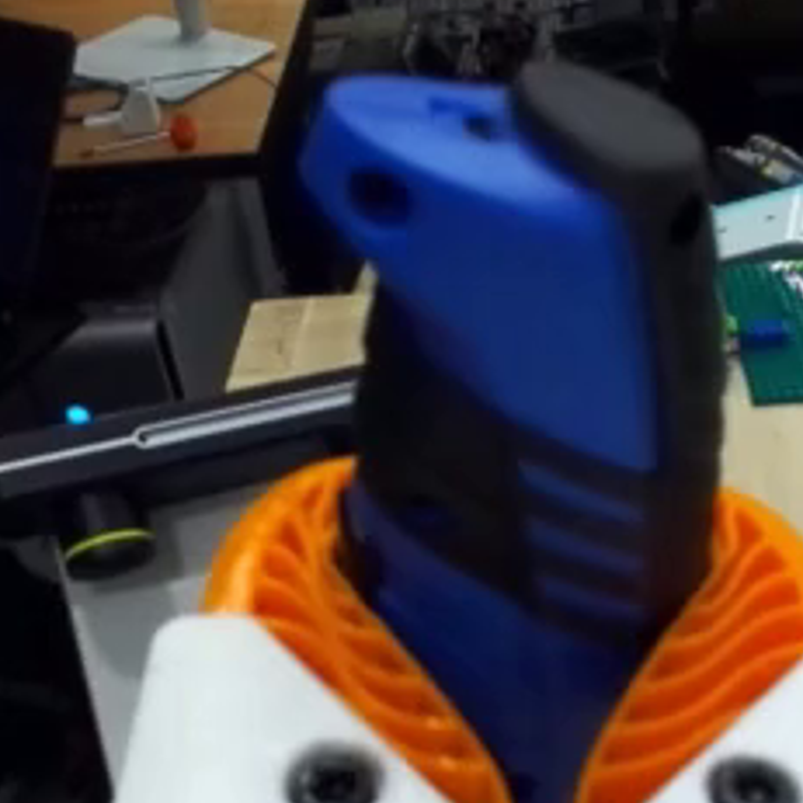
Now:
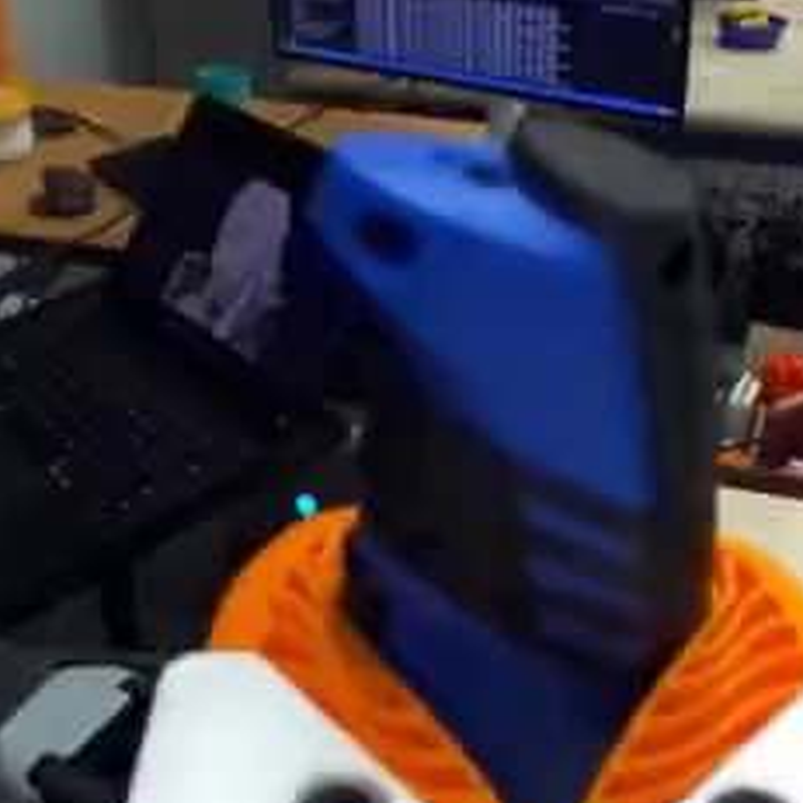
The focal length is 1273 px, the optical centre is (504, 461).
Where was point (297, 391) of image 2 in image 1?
[13, 282]
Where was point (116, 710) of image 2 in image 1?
out of view
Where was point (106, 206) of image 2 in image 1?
out of view
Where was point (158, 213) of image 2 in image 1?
out of view
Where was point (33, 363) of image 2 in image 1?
out of view
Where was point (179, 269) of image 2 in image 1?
out of view
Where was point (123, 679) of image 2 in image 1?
out of view
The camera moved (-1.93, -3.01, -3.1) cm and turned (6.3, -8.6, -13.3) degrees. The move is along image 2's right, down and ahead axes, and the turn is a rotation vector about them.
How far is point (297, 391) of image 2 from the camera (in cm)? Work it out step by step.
In image 1: (13, 282)
Lens distortion: small
Corrected for the turn = (13, 282) rotated by (-6.3, 8.6, 13.3) degrees = (260, 346)
Parallax in y = 346 - 391 = -45 px
Pixels from centre = 346 - 461 = -115 px
Depth = (focal length · move down - pixels from centre · move ahead) / parallax = (1273 · (-3.01) - (-115) · (-3.1)) / (-45) = (-3831.73 - 356.5) / (-45) = -4188.23 / (-45) = 93.1 cm
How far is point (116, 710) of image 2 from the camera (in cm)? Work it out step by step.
In image 1: out of view, so can't triangulate
Estimated depth ≈ 43.3 cm
